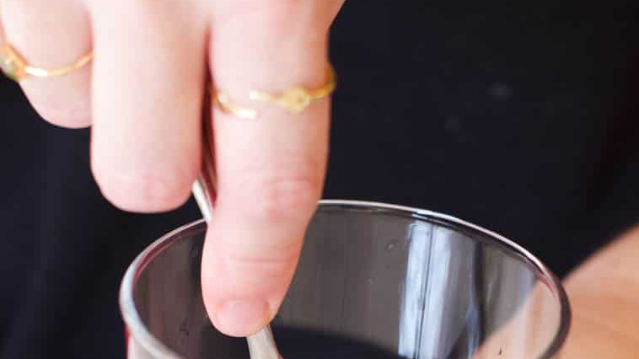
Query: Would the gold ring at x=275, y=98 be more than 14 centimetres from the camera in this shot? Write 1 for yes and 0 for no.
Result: 1
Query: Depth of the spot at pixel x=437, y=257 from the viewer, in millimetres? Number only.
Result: 431
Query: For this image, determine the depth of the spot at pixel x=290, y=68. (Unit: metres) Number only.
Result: 0.345
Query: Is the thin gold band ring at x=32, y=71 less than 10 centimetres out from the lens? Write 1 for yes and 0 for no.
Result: 0
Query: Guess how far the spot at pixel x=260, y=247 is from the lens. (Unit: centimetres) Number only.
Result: 36.1
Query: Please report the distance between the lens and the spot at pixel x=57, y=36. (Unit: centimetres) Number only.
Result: 34.6
